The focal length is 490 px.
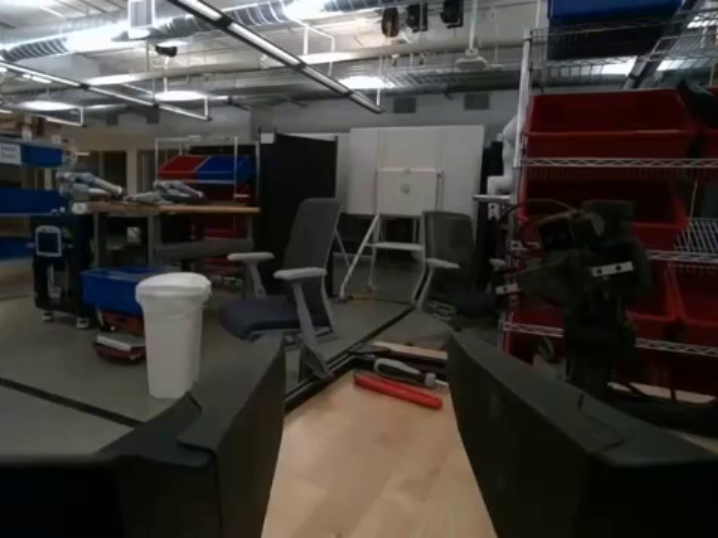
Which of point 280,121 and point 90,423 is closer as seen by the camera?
point 90,423

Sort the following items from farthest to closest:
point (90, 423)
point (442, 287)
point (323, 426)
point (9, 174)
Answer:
point (9, 174) → point (442, 287) → point (90, 423) → point (323, 426)

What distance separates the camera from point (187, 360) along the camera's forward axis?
8.403 ft

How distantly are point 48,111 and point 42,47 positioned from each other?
105.4cm

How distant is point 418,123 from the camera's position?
554.3 cm

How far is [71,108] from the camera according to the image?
5857 mm

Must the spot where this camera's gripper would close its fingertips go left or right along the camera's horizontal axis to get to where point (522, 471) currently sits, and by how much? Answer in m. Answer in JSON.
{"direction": "right", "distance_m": 0.022}

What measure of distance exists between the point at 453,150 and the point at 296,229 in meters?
3.112

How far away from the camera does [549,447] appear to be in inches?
2.74

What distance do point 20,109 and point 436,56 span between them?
16.417 ft

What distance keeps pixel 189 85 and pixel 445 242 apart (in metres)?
4.049

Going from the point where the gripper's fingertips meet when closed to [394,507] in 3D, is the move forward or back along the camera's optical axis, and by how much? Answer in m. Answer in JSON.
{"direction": "forward", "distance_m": 0.344}

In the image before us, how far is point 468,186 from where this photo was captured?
5.220 m

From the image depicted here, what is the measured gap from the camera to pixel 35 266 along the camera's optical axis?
381.7cm

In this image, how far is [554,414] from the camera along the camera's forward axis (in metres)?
0.070

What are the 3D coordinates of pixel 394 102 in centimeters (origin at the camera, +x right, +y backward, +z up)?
(39.8, -560.8, 191.7)

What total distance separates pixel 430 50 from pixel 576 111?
3.067 metres

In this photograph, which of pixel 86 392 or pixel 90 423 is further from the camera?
pixel 86 392

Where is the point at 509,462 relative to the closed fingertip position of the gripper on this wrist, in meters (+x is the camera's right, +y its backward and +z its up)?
(0.021, 0.029, -0.012)

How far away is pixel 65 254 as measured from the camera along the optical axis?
12.235 feet

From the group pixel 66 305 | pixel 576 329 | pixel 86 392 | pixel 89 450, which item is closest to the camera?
pixel 576 329

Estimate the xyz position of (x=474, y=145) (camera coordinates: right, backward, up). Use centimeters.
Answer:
(121.6, -519.5, 130.2)

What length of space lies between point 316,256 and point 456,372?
232.0 cm

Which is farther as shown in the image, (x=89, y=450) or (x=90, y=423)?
(x=90, y=423)

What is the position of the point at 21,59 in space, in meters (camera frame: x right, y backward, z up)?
(-3.843, -5.262, 2.401)

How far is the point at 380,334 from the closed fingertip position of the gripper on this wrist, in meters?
3.732

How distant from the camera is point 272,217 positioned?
4531 mm
